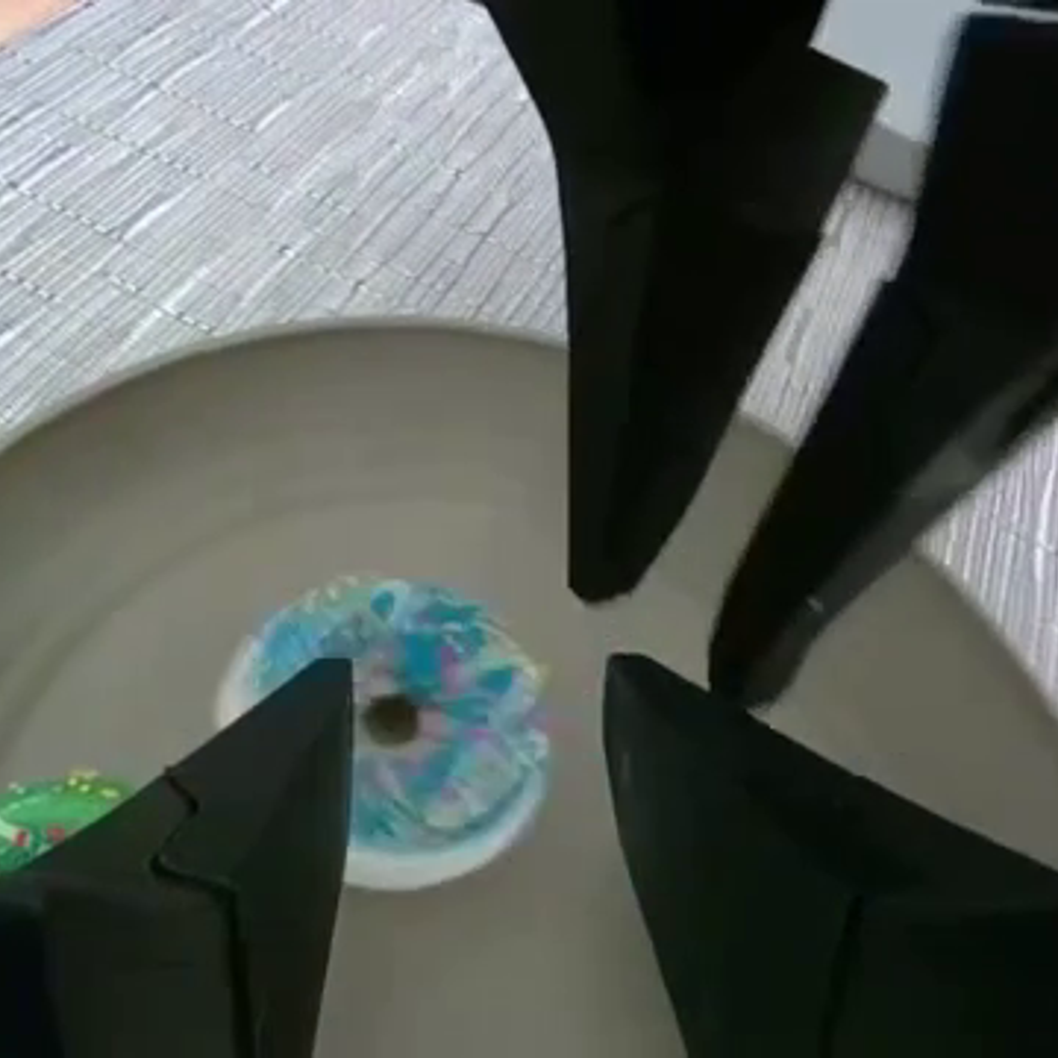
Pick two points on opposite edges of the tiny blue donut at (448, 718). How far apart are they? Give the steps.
True size ≈ 5.0 cm
Edges: (303, 598), (505, 850)
Size in the image = √((505 - 303)² + (850 - 598)²) = 323 px
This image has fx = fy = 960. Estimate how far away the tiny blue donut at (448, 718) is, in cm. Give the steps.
Depth = focal length · true size / size in the image = 960 · 5.0 / 323 = 14.9 cm
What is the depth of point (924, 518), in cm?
9.7
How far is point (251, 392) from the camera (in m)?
0.177
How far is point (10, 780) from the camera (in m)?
0.140
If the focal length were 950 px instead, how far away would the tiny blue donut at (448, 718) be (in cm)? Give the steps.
Depth = focal length · true size / size in the image = 950 · 5.0 / 323 = 14.7 cm
